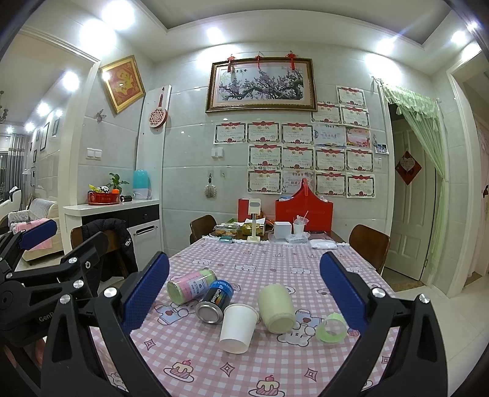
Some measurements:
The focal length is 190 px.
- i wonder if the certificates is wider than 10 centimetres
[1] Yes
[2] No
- [1] Yes
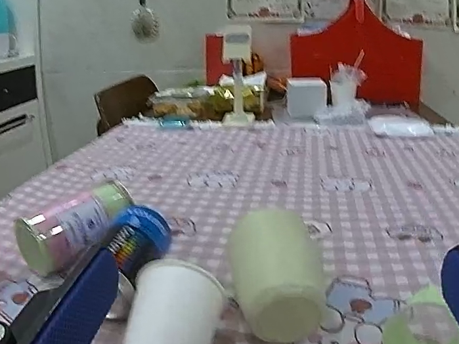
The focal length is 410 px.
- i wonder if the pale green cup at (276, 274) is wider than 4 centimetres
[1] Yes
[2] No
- [1] Yes
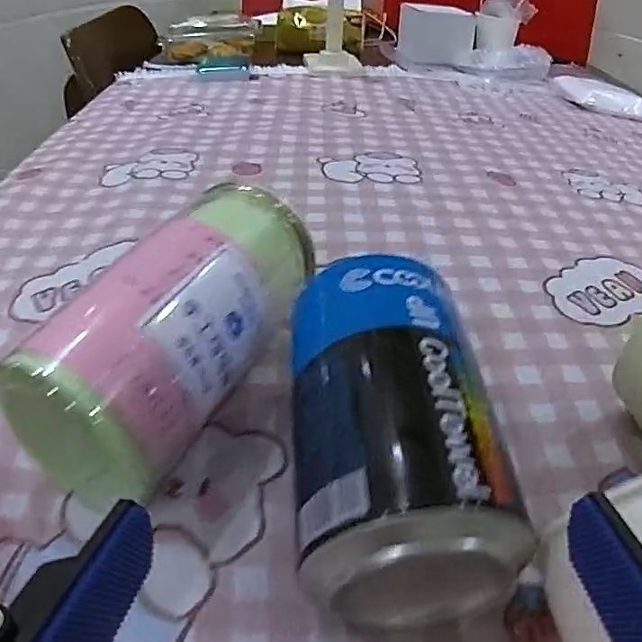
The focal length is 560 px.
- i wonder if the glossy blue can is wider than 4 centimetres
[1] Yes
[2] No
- [1] Yes
